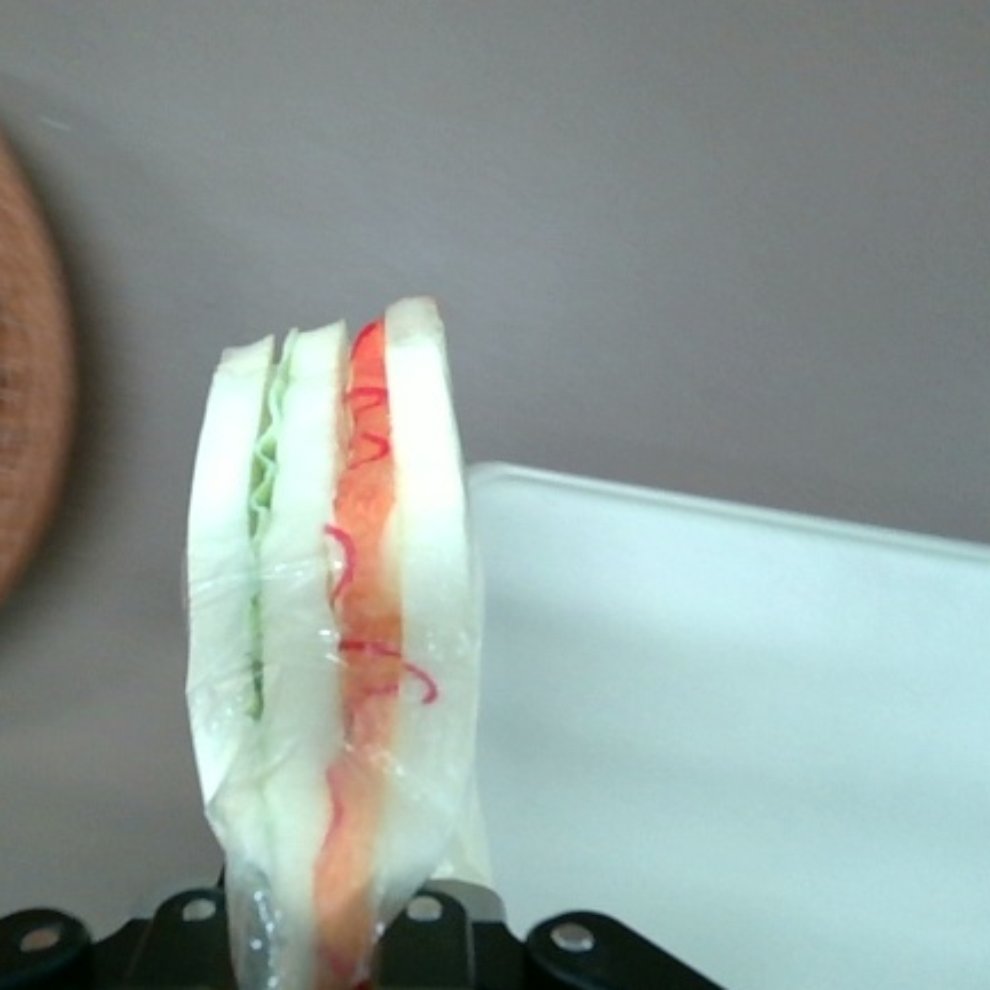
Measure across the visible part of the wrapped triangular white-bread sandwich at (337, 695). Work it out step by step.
True size ≈ 4.5 cm
Edge pixels: (189, 695), (477, 695)
Size in the image = 477 − 189 = 288 px
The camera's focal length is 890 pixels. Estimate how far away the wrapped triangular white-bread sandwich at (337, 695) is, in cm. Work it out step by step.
Depth = focal length × true size / size in the image = 890 × 4.5 / 288 = 13.9 cm
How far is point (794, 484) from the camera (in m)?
0.382
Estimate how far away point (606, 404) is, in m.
0.382
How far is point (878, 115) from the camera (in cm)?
35.9
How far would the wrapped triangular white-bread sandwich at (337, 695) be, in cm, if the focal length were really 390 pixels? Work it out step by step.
Depth = focal length × true size / size in the image = 390 × 4.5 / 288 = 6.1 cm
